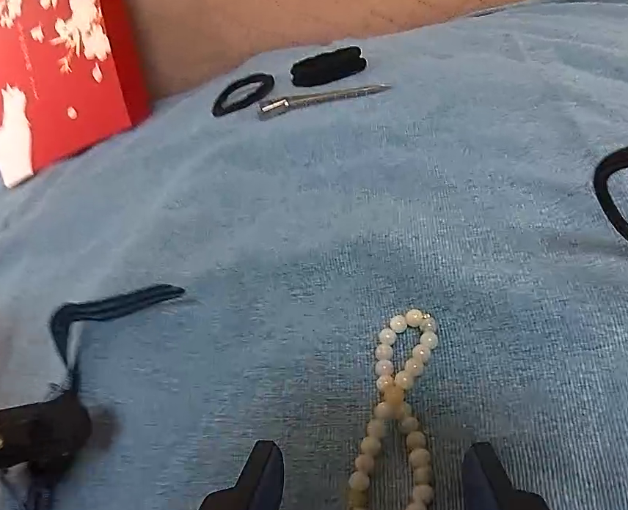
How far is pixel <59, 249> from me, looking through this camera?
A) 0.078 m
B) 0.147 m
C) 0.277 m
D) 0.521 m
C
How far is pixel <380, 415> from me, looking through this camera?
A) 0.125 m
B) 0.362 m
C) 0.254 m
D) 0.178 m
A
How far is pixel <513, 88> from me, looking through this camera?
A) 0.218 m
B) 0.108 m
A
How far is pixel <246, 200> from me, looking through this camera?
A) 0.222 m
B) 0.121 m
A
